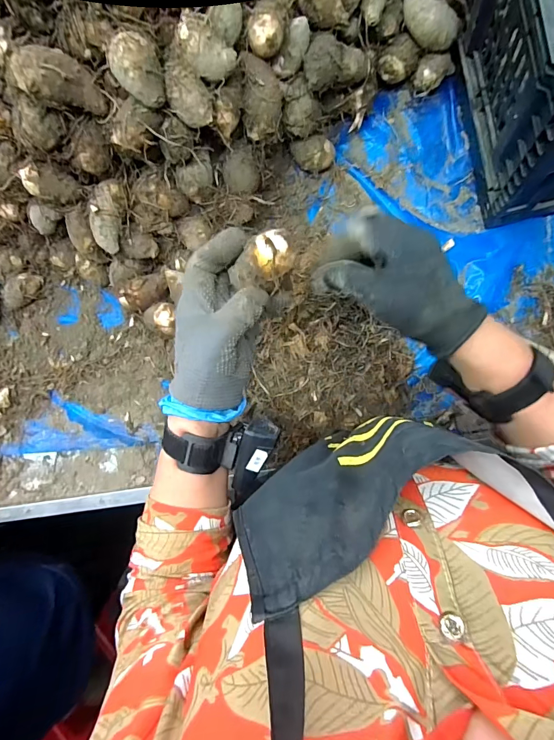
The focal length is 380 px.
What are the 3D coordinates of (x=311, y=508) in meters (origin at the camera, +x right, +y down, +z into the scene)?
(0.023, 0.094, 0.256)

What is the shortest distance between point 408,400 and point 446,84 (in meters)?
0.417

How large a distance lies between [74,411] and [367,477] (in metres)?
0.438

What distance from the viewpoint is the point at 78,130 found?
387 millimetres

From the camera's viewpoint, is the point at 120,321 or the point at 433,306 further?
the point at 120,321

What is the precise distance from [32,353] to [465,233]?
0.617 m

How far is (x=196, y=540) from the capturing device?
32.6 cm

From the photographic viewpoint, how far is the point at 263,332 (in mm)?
473

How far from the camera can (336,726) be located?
0.162 meters

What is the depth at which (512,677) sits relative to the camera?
163 millimetres

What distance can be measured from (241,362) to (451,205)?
37.1 cm

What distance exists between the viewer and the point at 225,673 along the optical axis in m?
0.192

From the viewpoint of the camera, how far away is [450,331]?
278mm

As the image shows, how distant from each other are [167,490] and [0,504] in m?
0.373

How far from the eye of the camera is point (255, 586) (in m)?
0.226

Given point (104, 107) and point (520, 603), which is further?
point (104, 107)

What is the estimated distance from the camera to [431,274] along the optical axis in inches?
10.61

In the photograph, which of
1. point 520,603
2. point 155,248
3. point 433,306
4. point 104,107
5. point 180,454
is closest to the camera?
point 520,603

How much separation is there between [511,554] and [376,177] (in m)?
0.463

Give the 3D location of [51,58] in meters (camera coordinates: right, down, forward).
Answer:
(-0.200, -0.276, 0.335)

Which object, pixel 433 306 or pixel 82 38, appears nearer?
pixel 433 306

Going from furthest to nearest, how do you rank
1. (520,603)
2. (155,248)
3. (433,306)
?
(155,248)
(433,306)
(520,603)

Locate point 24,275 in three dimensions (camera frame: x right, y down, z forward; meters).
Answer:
(-0.350, -0.131, 0.524)
